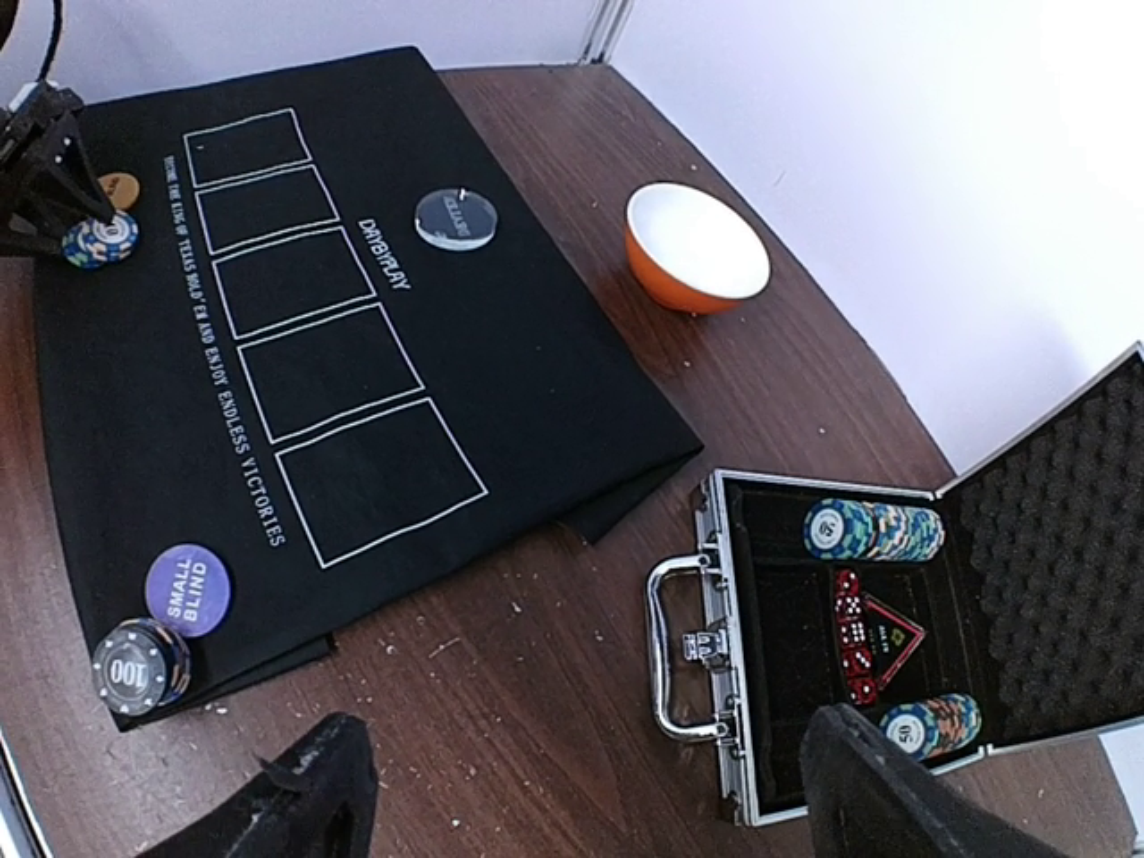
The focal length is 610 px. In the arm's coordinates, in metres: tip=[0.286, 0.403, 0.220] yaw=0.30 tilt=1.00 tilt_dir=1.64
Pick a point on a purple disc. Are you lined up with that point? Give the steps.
Purple disc: pixel (188, 587)
Where the gripper would land, going straight down: (446, 756)
Error right in the image: about -0.135 m
Error up in the image: about 0.064 m
Image right, in the arm's axes = (cos(yaw), sin(yaw)) = (cos(0.30), sin(0.30)) = (0.955, 0.296)
Image up, in the arm's axes = (-sin(yaw), cos(yaw)) = (-0.296, 0.955)
Move = error right * image right + error up * image up = -0.135 * (0.955, 0.296) + 0.064 * (-0.296, 0.955) = (-0.148, 0.021) m
New position = tip + move = (0.286, 0.403) + (-0.148, 0.021) = (0.138, 0.424) m
Distance to move = sqrt((-0.148)^2 + 0.021^2) = 0.149 m
Lined up (within 0.02 m)? 0.149 >= 0.02, so no
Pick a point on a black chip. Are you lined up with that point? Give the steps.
Black chip: pixel (142, 664)
Where the gripper would land, going straight down: (446, 756)
Error right in the image: about -0.141 m
Error up in the image: about 0.018 m
Image right, in the arm's axes = (cos(yaw), sin(yaw)) = (cos(0.30), sin(0.30)) = (0.955, 0.296)
Image up, in the arm's axes = (-sin(yaw), cos(yaw)) = (-0.296, 0.955)
Move = error right * image right + error up * image up = -0.141 * (0.955, 0.296) + 0.018 * (-0.296, 0.955) = (-0.140, -0.025) m
New position = tip + move = (0.286, 0.403) + (-0.140, -0.025) = (0.146, 0.378) m
Distance to move = sqrt((-0.140)^2 + (-0.025)^2) = 0.142 m
Lined up (within 0.02 m)? 0.142 >= 0.02, so no
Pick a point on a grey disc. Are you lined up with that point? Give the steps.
Grey disc: pixel (456, 218)
Where the gripper would land, going straight down: (446, 756)
Error right in the image: about -0.029 m
Error up in the image: about 0.346 m
Image right, in the arm's axes = (cos(yaw), sin(yaw)) = (cos(0.30), sin(0.30)) = (0.955, 0.296)
Image up, in the arm's axes = (-sin(yaw), cos(yaw)) = (-0.296, 0.955)
Move = error right * image right + error up * image up = -0.029 * (0.955, 0.296) + 0.346 * (-0.296, 0.955) = (-0.130, 0.322) m
New position = tip + move = (0.286, 0.403) + (-0.130, 0.322) = (0.156, 0.725) m
Distance to move = sqrt((-0.130)^2 + 0.322^2) = 0.347 m
Lined up (within 0.02 m)? 0.347 >= 0.02, so no
